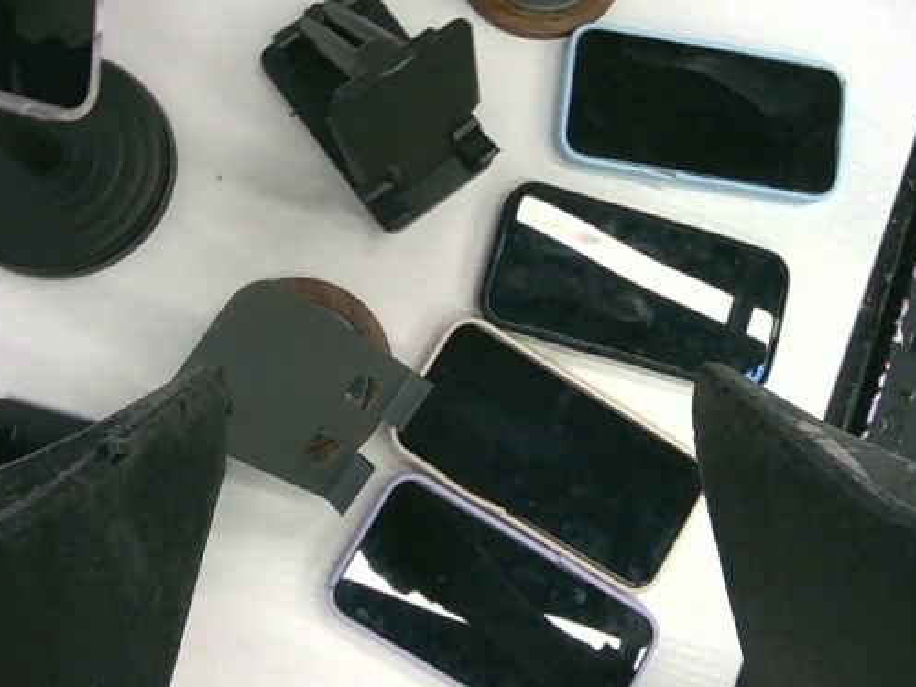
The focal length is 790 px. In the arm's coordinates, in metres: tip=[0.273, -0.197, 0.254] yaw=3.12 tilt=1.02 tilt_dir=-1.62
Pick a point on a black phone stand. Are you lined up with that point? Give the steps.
Black phone stand: pixel (378, 87)
Where the gripper would land if it went straight down: (438, 386)
Offset right in the picture ≈ -0.024 m
Offset up in the picture ≈ 0.114 m
Picture right, in the arm's axes = (cos(yaw), sin(yaw)) = (cos(3.12), sin(3.12)) = (-1.000, 0.022)
Picture up, in the arm's axes = (-sin(yaw), cos(yaw)) = (-0.022, -1.000)
Move = offset right · picture right + offset up · picture up = -0.024 · (-1.000, 0.022) + 0.114 · (-0.022, -1.000) = (0.021, -0.115) m
New position = tip + move = (0.273, -0.197) + (0.021, -0.115) = (0.294, -0.312) m
Distance to move = √(0.021² + (-0.115)²) = 0.117 m
Lined up (within 0.02 m)? 0.117 ≥ 0.02, so no
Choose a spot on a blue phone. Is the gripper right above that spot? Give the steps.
Blue phone: pixel (686, 112)
Where the gripper would land if it went straight down: (438, 386)
Offset right in the picture ≈ 0.128 m
Offset up in the picture ≈ 0.141 m
Picture right, in the arm's axes = (cos(yaw), sin(yaw)) = (cos(3.12), sin(3.12)) = (-1.000, 0.022)
Picture up, in the arm's axes = (-sin(yaw), cos(yaw)) = (-0.022, -1.000)
Move = offset right · picture right + offset up · picture up = 0.128 · (-1.000, 0.022) + 0.141 · (-0.022, -1.000) = (-0.131, -0.138) m
New position = tip + move = (0.273, -0.197) + (-0.131, -0.138) = (0.142, -0.335) m
Distance to move = √((-0.131)² + (-0.138)²) = 0.190 m
Lined up (within 0.02 m)? 0.190 ≥ 0.02, so no
